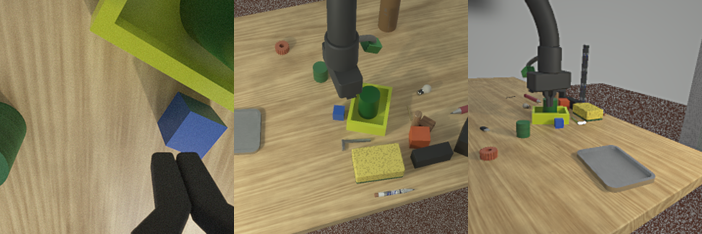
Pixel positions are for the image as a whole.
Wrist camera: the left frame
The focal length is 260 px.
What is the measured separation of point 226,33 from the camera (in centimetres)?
9.0

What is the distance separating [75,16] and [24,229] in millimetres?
190

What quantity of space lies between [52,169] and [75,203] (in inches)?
1.66

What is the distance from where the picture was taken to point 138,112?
0.577 ft

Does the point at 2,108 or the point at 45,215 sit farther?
the point at 45,215

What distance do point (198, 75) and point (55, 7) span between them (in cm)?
8.4

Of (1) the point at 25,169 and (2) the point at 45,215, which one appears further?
(2) the point at 45,215

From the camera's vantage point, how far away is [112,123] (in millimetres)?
179

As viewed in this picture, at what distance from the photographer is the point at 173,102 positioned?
170 mm

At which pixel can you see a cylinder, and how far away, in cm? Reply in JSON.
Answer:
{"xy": [229, 34], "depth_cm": 8.8}

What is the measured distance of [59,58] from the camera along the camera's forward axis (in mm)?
154

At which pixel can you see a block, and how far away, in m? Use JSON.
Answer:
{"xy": [190, 125], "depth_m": 0.152}

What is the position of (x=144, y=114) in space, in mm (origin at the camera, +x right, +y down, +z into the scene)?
(18, -1, 177)

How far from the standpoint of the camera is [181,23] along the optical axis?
0.145 meters

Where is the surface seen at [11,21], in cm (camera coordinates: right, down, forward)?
(-5.9, -5.3, 14.1)

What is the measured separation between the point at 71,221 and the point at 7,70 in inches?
5.68

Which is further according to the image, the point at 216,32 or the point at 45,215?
the point at 45,215

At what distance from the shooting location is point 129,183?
20.9 cm

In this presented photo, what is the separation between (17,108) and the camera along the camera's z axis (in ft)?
0.553
